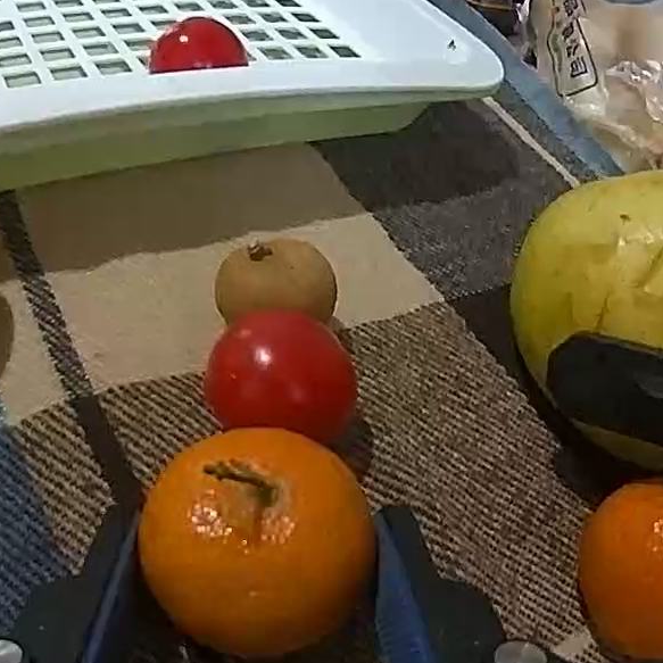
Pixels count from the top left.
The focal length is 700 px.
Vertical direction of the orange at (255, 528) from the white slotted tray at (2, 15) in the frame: down
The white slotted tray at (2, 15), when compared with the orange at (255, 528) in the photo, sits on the left.
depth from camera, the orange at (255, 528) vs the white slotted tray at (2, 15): closer
